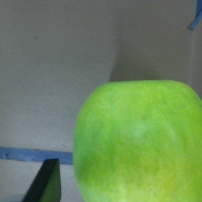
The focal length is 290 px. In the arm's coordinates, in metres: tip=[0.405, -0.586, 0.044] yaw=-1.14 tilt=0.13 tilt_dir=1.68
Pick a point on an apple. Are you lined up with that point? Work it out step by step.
Apple: at (147, 145)
Going straight down, the gripper lands at: (140, 164)
Gap right in the picture ~ 0.006 m
Gap up in the picture ~ 0.019 m
Picture right, in the arm's axes = (cos(yaw), sin(yaw)) = (cos(-1.14), sin(-1.14)) = (0.418, -0.909)
Picture up, in the arm's axes = (-sin(yaw), cos(yaw)) = (0.909, 0.418)
Move = gap right * picture right + gap up * picture up = 0.006 * (0.418, -0.909) + 0.019 * (0.909, 0.418) = (0.020, 0.002) m
Goal = tip + move = (0.405, -0.586) + (0.020, 0.002) = (0.425, -0.584) m
Distance to move = sqrt(0.020**2 + 0.002**2) = 0.02010 m
Lined up (within 0.02 m)? 0.02010 >= 0.02, so no
